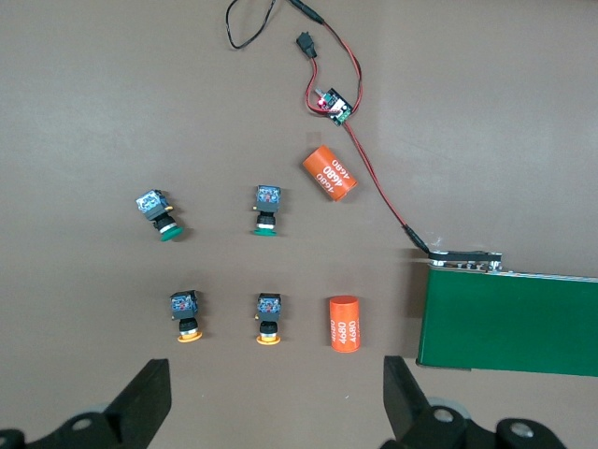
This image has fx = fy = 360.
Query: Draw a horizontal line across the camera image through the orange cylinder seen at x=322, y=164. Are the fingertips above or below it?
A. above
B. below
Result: B
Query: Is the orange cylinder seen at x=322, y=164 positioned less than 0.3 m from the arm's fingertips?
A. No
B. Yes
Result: A
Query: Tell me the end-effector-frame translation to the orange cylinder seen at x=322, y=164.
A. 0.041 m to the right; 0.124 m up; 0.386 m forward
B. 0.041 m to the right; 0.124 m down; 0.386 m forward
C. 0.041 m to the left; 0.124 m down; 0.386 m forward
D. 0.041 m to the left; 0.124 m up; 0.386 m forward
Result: A
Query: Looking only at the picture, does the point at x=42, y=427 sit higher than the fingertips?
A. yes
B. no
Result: B
